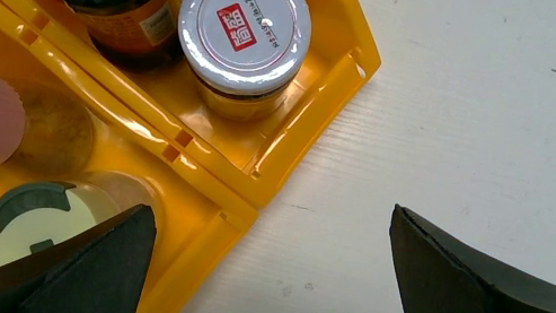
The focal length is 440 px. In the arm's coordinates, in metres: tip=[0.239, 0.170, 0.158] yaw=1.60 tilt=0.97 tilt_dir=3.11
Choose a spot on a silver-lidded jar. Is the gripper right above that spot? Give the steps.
Silver-lidded jar: pixel (246, 25)
Spot straight below the gripper: (263, 211)
Error right in the picture ~ -0.011 m
Error up in the picture ~ 0.085 m
Picture right, in the arm's axes = (cos(yaw), sin(yaw)) = (cos(1.60), sin(1.60)) = (-0.029, 1.000)
Picture up, in the arm's axes = (-sin(yaw), cos(yaw)) = (-1.000, -0.029)
Move = error right * picture right + error up * picture up = -0.011 * (-0.029, 1.000) + 0.085 * (-1.000, -0.029) = (-0.085, -0.013) m
New position = tip + move = (0.239, 0.170) + (-0.085, -0.013) = (0.154, 0.157) m
Length of the move = sqrt((-0.085)**2 + (-0.013)**2) = 0.086 m
Lined up (within 0.02 m)? 0.086 >= 0.02, so no
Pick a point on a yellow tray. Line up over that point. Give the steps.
Yellow tray: pixel (215, 170)
Spot straight below the gripper: (263, 211)
Error right in the picture ~ -0.025 m
Error up in the picture ~ 0.022 m
Picture right, in the arm's axes = (cos(yaw), sin(yaw)) = (cos(1.60), sin(1.60)) = (-0.029, 1.000)
Picture up, in the arm's axes = (-sin(yaw), cos(yaw)) = (-1.000, -0.029)
Move = error right * picture right + error up * picture up = -0.025 * (-0.029, 1.000) + 0.022 * (-1.000, -0.029) = (-0.021, -0.026) m
New position = tip + move = (0.239, 0.170) + (-0.021, -0.026) = (0.218, 0.144) m
Length of the move = sqrt((-0.021)**2 + (-0.026)**2) = 0.033 m
Lined up already (within 0.02 m)? 0.033 >= 0.02, so no
